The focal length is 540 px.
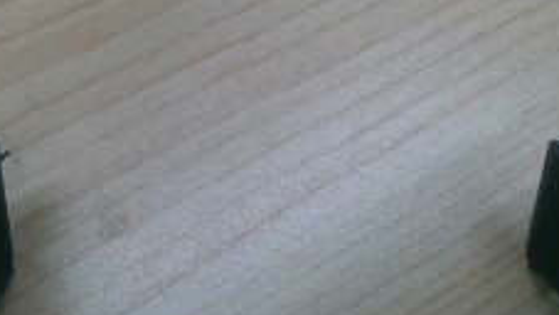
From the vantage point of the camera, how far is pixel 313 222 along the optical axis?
0.335ft

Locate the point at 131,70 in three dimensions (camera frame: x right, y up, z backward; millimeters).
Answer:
(-32, 19, -111)

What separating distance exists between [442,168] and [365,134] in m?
0.016

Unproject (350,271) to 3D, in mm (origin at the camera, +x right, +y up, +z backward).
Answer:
(12, -20, -99)

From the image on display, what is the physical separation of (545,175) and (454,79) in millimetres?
37

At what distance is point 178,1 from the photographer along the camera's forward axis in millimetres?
119

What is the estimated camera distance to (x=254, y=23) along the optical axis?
119mm

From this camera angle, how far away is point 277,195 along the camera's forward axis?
0.339 feet

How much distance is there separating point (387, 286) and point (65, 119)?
7.0cm

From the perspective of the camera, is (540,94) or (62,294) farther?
(540,94)

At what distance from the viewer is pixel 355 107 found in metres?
0.113

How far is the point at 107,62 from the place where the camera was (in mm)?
111

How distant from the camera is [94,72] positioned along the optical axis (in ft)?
0.359

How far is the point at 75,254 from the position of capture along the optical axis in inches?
3.72

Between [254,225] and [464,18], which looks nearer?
[254,225]

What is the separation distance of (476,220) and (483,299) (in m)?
0.014

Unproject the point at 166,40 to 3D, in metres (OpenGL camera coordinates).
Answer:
(-0.025, 0.026, -0.115)

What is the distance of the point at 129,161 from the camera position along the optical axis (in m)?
0.103

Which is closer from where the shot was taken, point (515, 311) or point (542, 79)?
point (515, 311)

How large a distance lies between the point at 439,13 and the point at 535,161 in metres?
0.038
